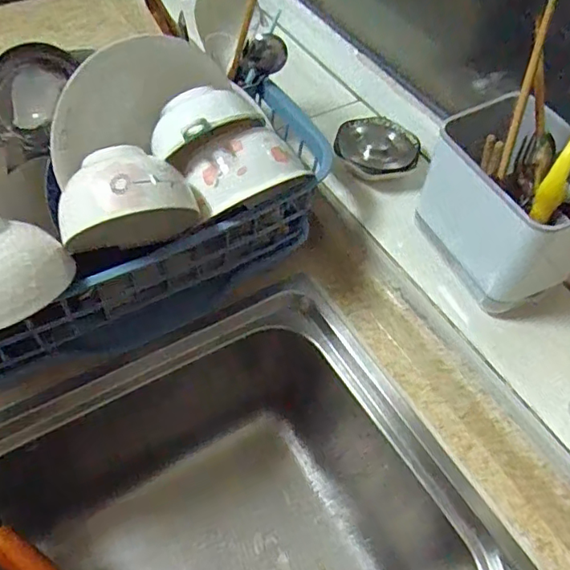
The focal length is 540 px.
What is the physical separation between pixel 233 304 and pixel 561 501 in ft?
1.159

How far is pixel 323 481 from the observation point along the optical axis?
0.696 meters

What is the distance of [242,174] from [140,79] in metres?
0.114

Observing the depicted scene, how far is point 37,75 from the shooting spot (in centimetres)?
46.1

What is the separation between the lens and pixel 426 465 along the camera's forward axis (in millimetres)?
511

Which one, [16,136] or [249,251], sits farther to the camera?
[249,251]

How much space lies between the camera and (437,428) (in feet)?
1.720

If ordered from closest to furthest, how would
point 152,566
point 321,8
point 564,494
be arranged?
point 564,494 → point 152,566 → point 321,8

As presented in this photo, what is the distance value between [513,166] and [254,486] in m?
0.483

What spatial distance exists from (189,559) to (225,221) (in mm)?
418

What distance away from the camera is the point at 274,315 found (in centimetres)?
59.4

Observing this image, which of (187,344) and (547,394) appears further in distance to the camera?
(187,344)

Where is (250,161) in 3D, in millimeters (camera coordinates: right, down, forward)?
(-29, -103, 456)

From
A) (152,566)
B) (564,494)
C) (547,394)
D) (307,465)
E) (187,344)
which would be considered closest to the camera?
(564,494)

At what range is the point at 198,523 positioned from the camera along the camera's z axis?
0.663m

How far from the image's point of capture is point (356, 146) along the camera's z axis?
61.3cm

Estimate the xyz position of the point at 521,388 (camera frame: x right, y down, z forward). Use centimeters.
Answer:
(21.9, 9.6, 50.4)

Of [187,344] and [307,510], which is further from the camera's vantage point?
[307,510]

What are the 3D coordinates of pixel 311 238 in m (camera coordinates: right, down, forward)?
(0.030, -0.054, 0.635)

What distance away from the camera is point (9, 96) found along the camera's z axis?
45.3cm

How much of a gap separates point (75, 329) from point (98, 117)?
0.186m

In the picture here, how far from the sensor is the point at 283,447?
2.342 ft

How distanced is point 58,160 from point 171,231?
11.7 cm
